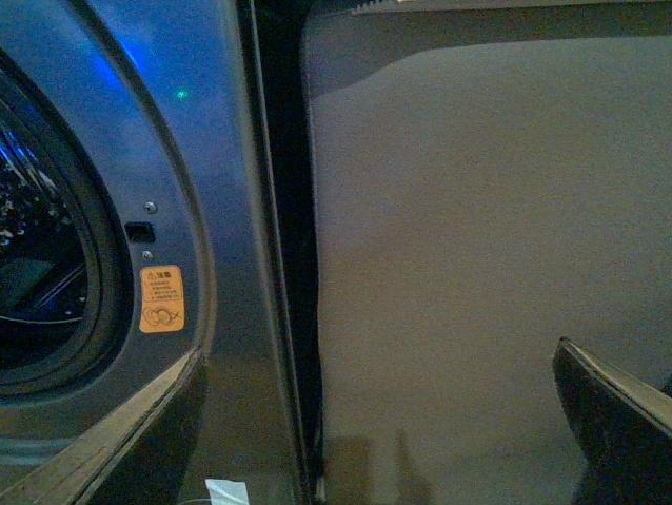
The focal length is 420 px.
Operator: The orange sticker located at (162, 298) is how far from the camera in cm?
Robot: About 31.5 centimeters
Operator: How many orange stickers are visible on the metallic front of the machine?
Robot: One sticker
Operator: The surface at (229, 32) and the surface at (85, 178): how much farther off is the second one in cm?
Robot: About 5.4 centimeters
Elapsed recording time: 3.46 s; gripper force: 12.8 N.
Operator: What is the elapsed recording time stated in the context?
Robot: The elapsed recording time is 3.46 s.
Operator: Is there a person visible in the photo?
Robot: No, there is no person visible in the photo.
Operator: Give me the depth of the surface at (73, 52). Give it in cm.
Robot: About 22.5 centimeters
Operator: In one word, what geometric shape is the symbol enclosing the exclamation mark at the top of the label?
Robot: Triangle
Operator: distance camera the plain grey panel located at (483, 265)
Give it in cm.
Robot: About 29.8 centimeters
